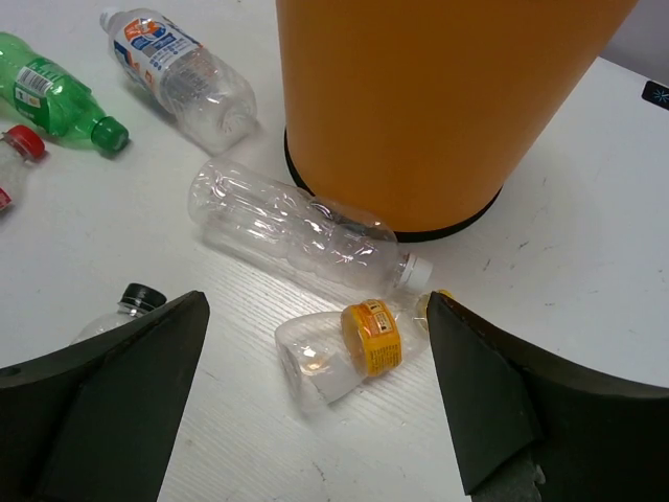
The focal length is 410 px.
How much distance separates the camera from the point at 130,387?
0.310 feet

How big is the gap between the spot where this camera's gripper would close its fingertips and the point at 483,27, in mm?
147

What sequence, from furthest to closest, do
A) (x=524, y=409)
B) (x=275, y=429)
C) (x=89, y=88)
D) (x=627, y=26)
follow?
(x=627, y=26)
(x=89, y=88)
(x=275, y=429)
(x=524, y=409)

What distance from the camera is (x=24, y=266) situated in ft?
1.18

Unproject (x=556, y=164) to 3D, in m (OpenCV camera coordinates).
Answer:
(0.233, -0.097, 0.427)

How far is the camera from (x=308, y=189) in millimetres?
388

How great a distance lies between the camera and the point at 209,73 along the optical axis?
39.0 cm

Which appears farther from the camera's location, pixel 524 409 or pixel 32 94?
pixel 32 94

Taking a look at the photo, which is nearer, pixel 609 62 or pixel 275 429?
pixel 275 429

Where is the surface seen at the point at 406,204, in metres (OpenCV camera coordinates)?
(0.058, -0.043, 0.333)

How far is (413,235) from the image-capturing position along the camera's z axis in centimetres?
37.9

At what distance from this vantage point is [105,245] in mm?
371

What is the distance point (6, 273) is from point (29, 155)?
0.12m

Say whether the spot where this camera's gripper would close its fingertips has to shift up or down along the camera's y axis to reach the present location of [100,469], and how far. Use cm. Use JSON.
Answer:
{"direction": "down", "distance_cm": 2.7}

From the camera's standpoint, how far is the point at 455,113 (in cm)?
23.7

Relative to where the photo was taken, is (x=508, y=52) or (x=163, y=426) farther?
(x=508, y=52)

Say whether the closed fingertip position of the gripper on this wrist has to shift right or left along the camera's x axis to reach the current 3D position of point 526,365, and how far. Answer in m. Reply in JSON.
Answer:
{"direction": "right", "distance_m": 0.046}

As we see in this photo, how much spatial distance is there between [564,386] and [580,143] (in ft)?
1.50

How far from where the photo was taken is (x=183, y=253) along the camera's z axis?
0.37 metres

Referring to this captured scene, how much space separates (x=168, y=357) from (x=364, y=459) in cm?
24.4

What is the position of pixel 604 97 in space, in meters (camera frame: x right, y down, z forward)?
(0.312, -0.184, 0.468)

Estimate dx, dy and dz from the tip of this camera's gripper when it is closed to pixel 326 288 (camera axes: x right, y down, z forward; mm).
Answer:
(-1, 11, 215)

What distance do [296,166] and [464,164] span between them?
16.5 centimetres

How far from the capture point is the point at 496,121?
24.7 centimetres

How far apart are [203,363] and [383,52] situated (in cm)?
26.5

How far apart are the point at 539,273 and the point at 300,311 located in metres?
0.22

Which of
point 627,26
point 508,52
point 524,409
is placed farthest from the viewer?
point 627,26
